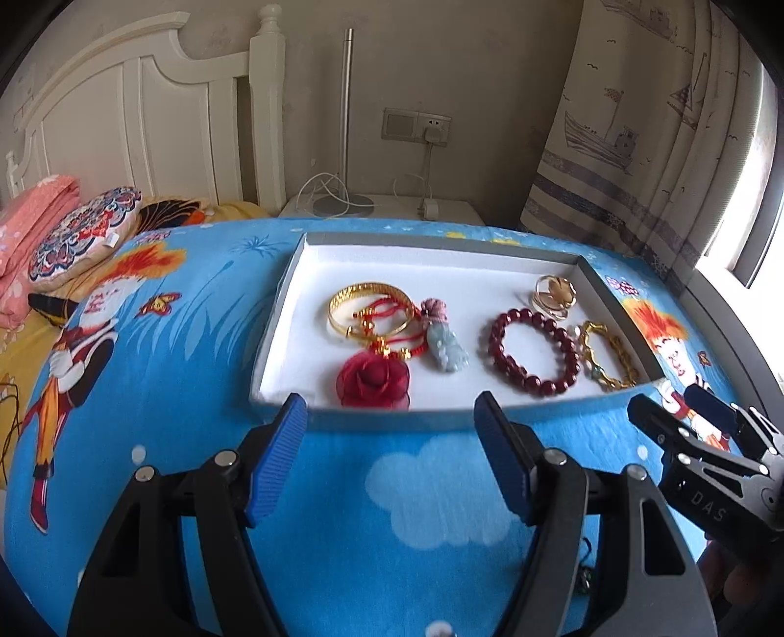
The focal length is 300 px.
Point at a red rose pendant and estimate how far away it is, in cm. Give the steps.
Pixel: (375, 380)
Endpoints: (337, 378), (410, 380)
Span in pixels = √((410 − 337)² + (380 − 378)²) = 73 px
Real span ≈ 4.0 cm
Distance from the camera = focal length × real span / span in pixels = 300 × 4.0 / 73 = 16.4 cm
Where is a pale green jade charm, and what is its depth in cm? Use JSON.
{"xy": [445, 348], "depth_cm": 19.3}
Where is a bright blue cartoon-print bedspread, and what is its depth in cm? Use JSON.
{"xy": [196, 314], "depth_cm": 21.0}
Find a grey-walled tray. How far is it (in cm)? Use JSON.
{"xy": [275, 314], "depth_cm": 18.0}
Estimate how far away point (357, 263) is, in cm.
27.2
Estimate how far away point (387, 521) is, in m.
0.13
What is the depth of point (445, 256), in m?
0.28
